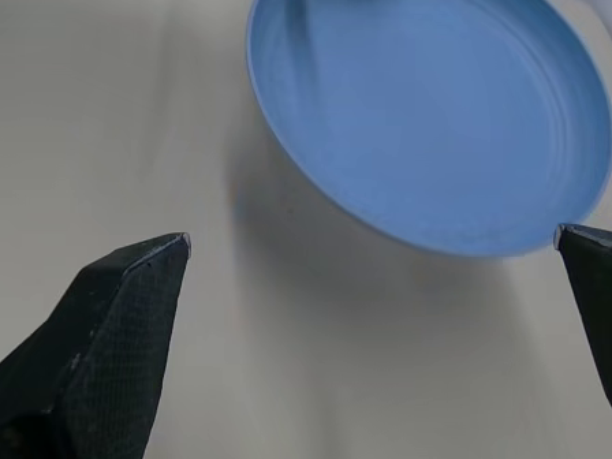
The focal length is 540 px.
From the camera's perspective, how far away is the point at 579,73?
11.19 inches

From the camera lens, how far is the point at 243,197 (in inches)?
12.44

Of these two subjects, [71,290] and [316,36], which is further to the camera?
[316,36]

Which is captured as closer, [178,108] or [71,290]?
[71,290]

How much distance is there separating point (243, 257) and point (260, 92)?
0.098 m

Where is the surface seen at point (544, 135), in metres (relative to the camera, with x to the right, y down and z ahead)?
(0.126, -0.049, 0.280)

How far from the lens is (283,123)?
24.5 centimetres

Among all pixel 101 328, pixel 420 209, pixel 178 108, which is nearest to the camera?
pixel 101 328

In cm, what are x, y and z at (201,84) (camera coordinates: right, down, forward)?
(-6.8, -9.4, 34.7)

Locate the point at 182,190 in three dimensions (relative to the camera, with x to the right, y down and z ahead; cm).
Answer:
(-6.9, -2.2, 30.3)

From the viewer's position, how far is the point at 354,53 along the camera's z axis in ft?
0.911

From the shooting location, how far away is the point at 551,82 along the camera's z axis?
291 millimetres

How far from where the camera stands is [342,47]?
0.276 metres

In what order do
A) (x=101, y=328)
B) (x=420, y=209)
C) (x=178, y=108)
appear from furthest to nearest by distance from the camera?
(x=178, y=108) → (x=420, y=209) → (x=101, y=328)

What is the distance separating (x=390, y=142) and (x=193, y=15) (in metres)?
0.198

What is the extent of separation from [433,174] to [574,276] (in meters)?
0.172

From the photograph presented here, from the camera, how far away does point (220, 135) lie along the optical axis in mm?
332

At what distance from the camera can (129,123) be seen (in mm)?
311

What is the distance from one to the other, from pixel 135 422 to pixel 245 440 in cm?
18.2

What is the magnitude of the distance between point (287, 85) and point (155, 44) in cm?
13.8

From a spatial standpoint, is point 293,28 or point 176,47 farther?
point 176,47

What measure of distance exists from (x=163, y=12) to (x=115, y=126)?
11.0cm

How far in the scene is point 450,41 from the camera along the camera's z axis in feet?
0.969
